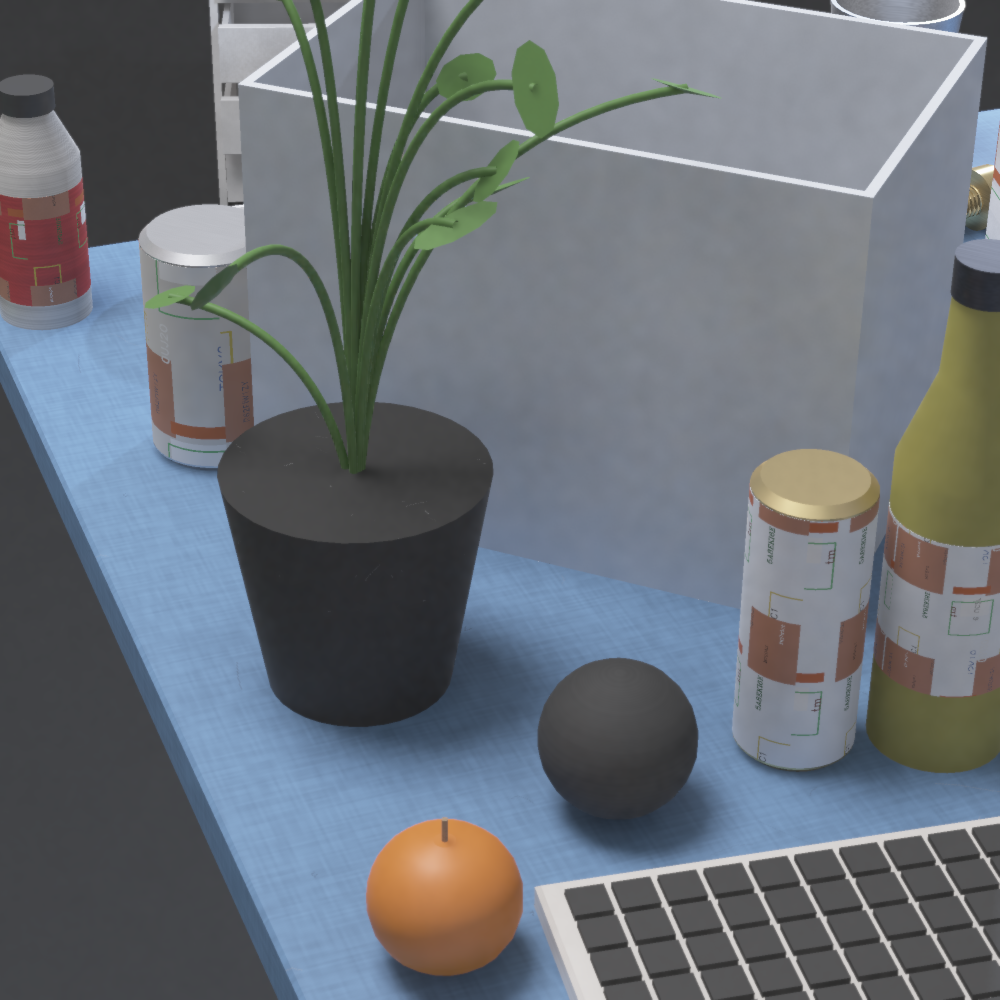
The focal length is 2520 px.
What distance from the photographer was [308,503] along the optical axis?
3.479 feet

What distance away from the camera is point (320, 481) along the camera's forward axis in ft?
3.529

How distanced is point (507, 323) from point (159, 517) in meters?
0.214

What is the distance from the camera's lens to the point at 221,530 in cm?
124.1

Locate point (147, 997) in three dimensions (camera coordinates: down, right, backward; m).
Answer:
(0.443, -0.314, -2.248)

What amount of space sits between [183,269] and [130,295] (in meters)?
0.237

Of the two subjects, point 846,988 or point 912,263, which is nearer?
point 846,988

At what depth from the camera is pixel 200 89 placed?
13.224 ft

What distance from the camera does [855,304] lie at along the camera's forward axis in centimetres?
108.5

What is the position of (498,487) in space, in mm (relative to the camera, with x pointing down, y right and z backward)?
(-6, -1, -1208)

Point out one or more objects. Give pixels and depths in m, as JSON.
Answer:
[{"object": "can", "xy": [804, 608], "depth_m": 1.032}]

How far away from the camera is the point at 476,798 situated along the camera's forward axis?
3.489ft

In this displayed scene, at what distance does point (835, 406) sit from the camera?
1.113 m

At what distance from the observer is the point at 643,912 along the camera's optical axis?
977mm

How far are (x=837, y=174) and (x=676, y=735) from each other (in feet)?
1.236

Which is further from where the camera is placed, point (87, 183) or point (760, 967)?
point (87, 183)

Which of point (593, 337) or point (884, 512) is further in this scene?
point (884, 512)

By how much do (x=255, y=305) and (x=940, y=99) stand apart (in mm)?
336
